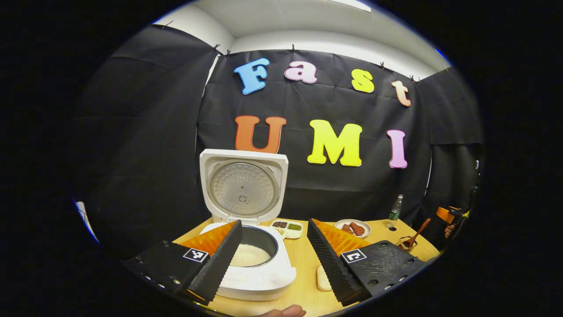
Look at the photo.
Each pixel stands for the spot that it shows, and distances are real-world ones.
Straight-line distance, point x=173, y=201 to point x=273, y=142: 76cm.
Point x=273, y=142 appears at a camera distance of 82cm.
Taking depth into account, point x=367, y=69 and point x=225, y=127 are 122cm apart.
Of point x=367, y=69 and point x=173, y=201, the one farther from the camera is point x=367, y=69.
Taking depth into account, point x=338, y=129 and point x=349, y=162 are 24cm apart.
